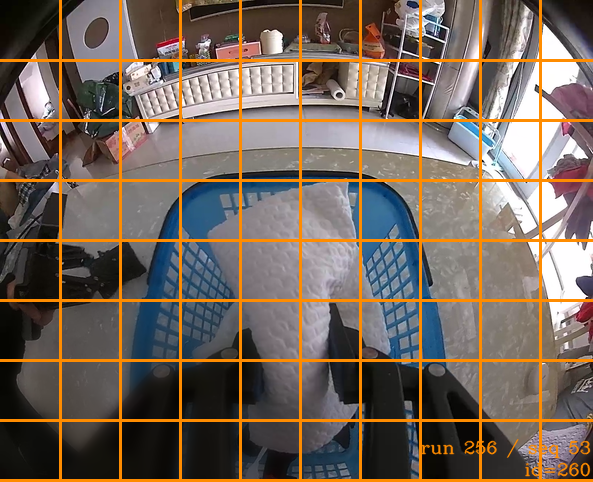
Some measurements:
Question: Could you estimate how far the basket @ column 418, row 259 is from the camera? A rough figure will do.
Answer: about 12 centimetres

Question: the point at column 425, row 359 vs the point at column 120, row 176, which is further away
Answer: the point at column 120, row 176

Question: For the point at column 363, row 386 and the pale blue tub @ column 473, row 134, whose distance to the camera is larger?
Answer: the pale blue tub @ column 473, row 134

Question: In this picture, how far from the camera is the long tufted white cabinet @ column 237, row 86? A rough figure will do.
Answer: about 107 centimetres

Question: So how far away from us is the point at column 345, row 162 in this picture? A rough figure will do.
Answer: about 36 centimetres

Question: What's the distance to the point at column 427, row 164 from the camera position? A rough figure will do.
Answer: about 36 centimetres

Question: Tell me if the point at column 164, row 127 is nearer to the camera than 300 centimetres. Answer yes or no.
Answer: yes

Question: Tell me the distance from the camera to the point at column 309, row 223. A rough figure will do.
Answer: about 10 centimetres

